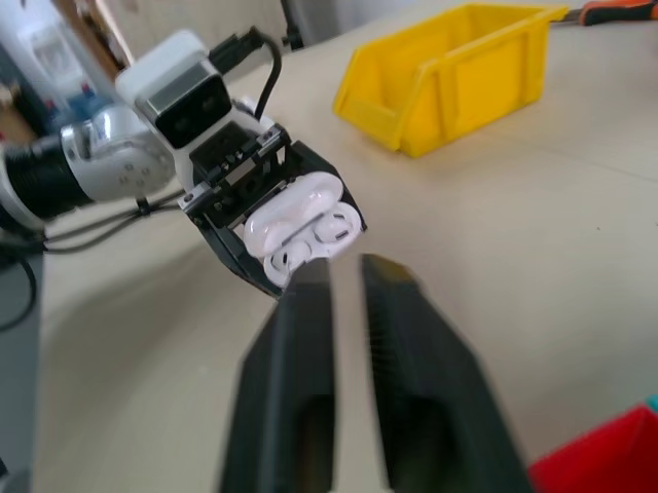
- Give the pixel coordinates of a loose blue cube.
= not in the image
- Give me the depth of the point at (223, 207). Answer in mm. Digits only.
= 231
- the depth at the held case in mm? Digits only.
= 182
